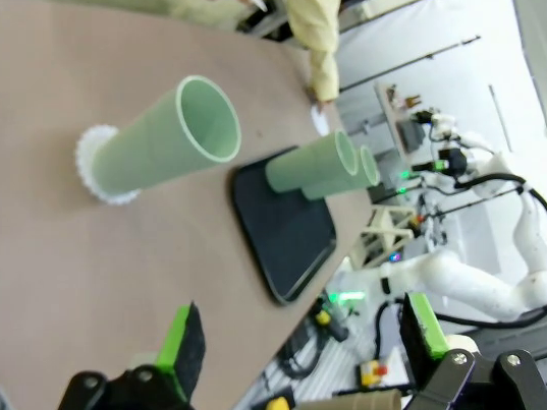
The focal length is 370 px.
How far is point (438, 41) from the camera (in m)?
2.79
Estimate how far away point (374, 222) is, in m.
2.24
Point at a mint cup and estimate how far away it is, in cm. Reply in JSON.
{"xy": [187, 133], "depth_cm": 31.1}
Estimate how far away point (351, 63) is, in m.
3.10
